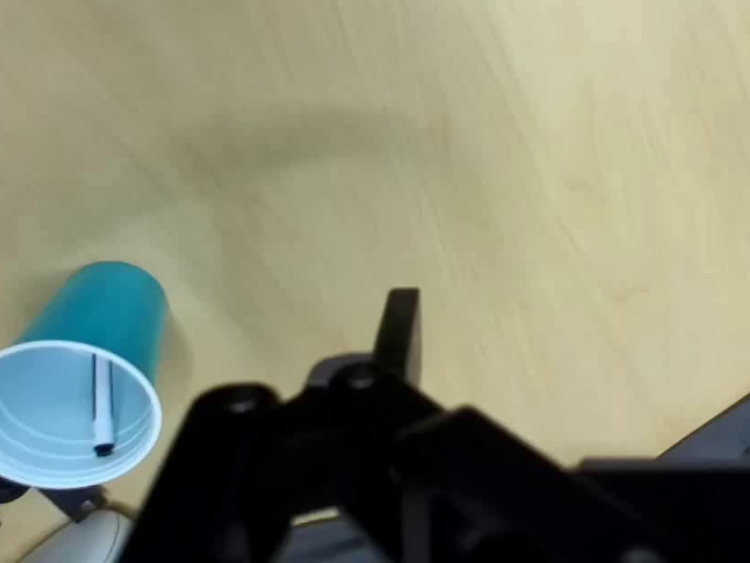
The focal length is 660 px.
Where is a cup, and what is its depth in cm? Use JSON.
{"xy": [111, 309], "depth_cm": 38.5}
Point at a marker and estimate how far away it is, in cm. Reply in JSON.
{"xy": [103, 405], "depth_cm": 39.0}
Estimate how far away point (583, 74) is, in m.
0.461
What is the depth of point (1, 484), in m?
0.465
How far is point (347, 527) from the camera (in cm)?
58.4
